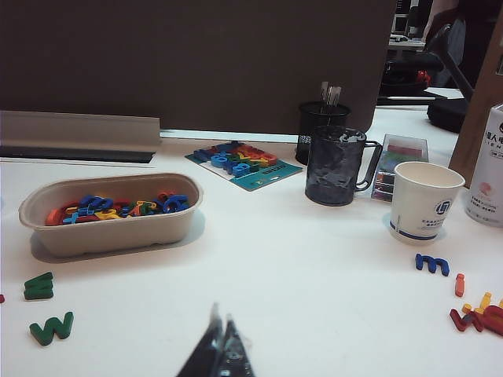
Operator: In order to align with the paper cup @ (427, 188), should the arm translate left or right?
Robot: right
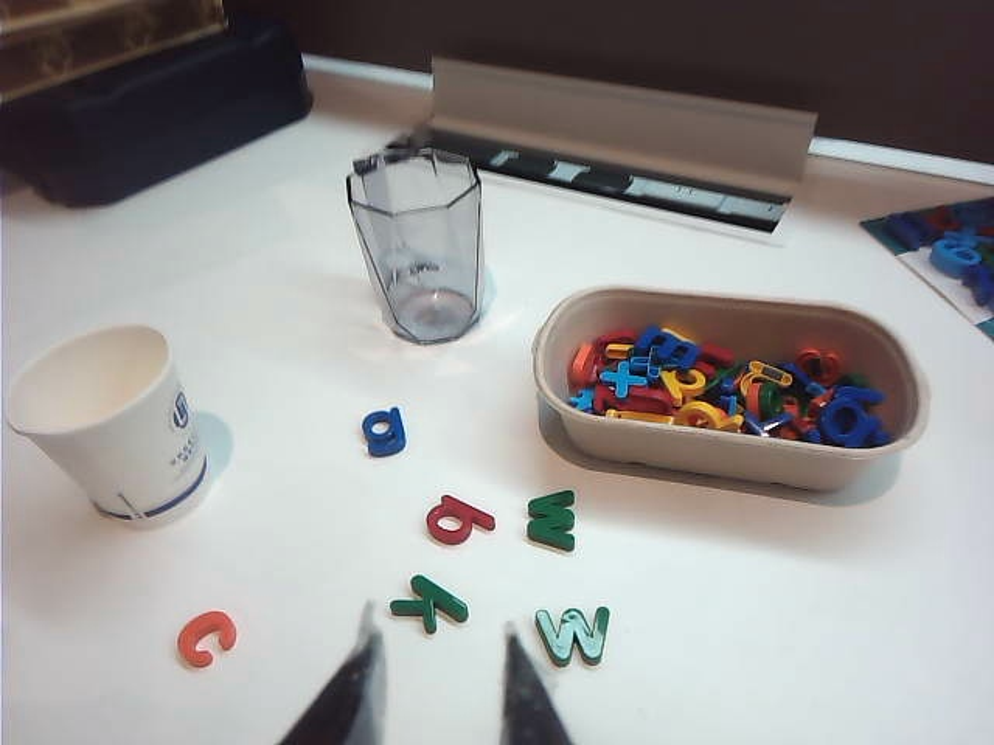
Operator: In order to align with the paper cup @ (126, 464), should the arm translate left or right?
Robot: left
